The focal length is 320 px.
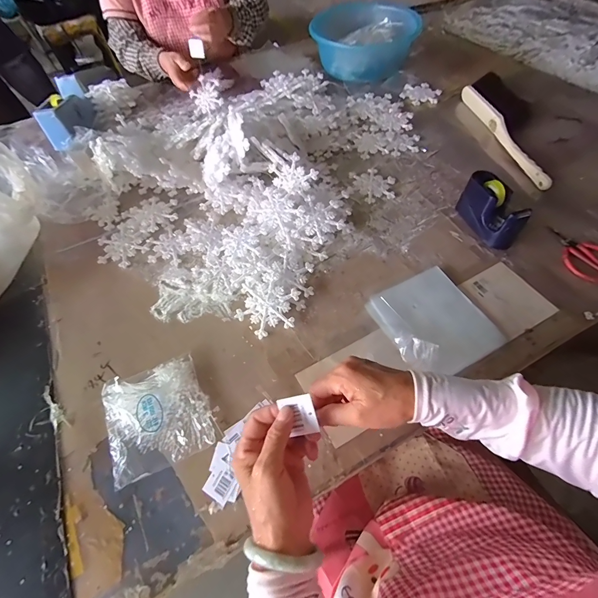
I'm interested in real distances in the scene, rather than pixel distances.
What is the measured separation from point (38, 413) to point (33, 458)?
0.065m

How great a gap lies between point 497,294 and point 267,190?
1.511ft

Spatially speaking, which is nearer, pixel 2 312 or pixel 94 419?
pixel 94 419

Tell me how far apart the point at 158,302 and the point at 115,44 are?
101.8 cm

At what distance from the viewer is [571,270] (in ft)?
1.884

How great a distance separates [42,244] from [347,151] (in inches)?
27.78

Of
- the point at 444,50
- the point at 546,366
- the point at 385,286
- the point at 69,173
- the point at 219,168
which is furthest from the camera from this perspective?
the point at 546,366

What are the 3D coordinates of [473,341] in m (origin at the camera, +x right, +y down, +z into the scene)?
(0.268, 0.066, 0.494)

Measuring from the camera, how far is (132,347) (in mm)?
527

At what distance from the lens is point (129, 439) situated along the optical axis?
0.440 meters

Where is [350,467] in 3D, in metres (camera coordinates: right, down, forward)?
(0.067, 0.217, 0.415)

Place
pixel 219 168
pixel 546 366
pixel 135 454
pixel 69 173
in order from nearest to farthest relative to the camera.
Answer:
pixel 135 454
pixel 219 168
pixel 69 173
pixel 546 366

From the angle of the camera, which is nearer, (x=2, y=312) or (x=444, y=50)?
(x=2, y=312)

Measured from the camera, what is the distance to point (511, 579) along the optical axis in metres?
0.317

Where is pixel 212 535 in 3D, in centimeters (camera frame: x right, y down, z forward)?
(-10.3, 28.1, 38.3)

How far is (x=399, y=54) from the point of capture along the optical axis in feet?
3.391

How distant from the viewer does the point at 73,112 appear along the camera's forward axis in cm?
88.2

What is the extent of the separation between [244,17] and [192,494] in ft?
3.987

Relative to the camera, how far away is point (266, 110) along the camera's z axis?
0.806m

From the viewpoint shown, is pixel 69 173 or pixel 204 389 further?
pixel 69 173

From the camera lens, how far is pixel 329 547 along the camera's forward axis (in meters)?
0.457

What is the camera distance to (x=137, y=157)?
665 mm

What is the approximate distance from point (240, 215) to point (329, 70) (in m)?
0.671
